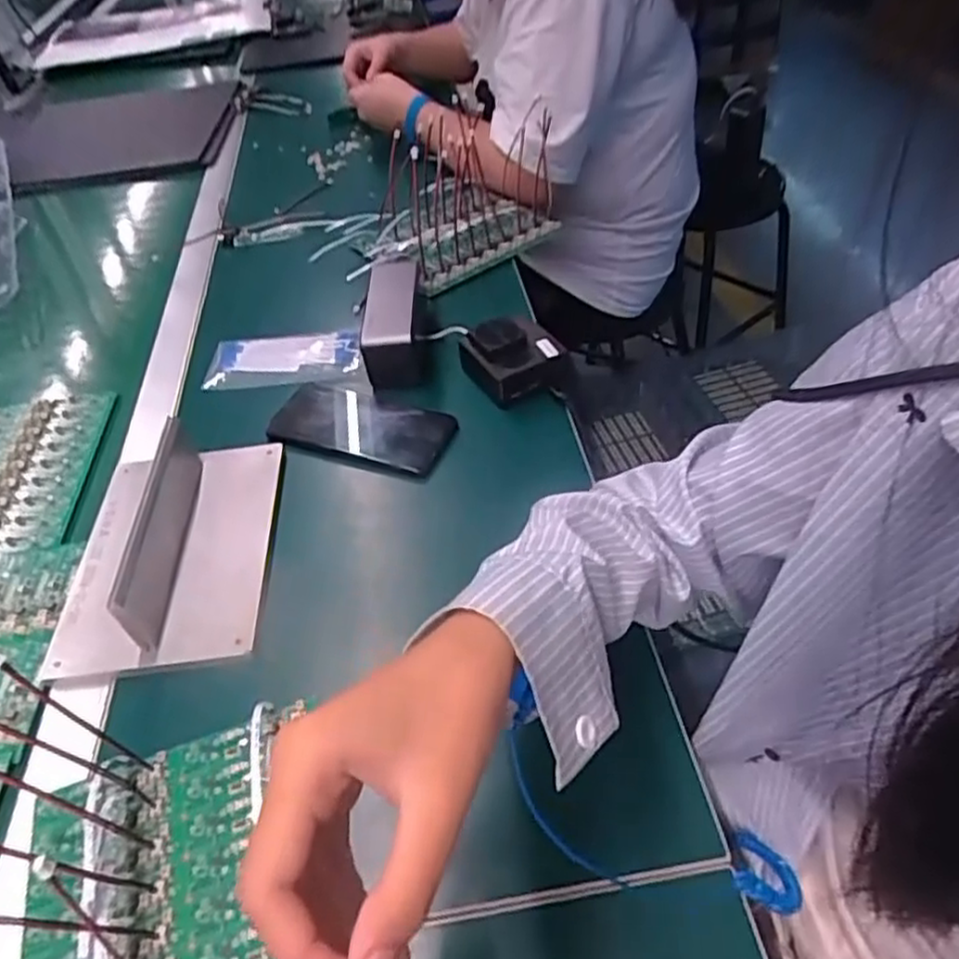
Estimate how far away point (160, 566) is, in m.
0.499
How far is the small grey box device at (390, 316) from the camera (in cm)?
68.2
